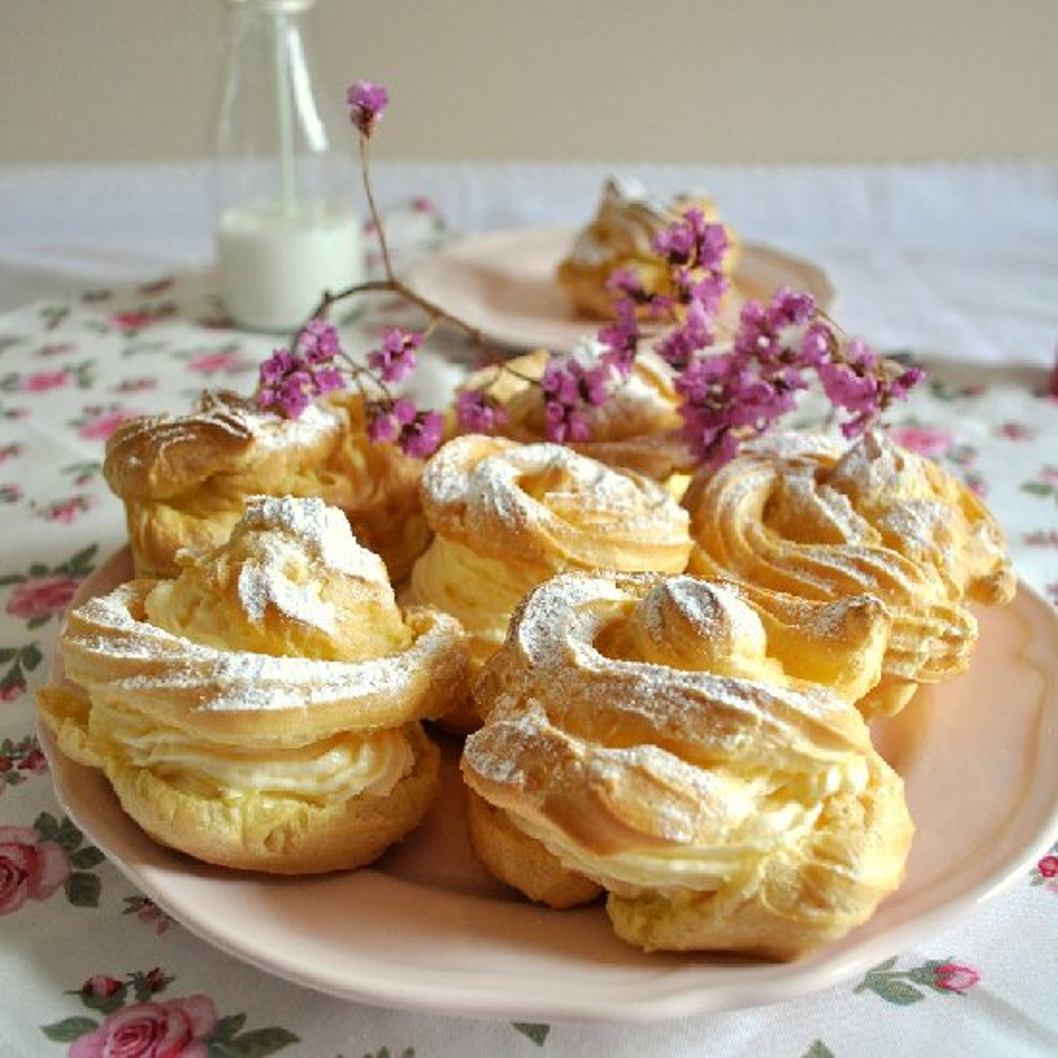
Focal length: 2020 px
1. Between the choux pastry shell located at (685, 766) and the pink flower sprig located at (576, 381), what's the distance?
I'd say 0.149 m.
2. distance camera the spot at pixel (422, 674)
About 0.389 m from the camera.
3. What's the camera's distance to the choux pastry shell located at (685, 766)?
About 0.354 m from the camera.
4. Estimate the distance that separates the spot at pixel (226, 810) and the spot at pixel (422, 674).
About 0.045 m.
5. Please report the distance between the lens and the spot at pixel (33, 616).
0.501 m from the camera.
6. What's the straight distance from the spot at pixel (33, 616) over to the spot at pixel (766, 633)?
roughly 0.205 m
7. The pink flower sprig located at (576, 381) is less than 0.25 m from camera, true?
no
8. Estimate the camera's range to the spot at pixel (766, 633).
It's 0.384 m away.
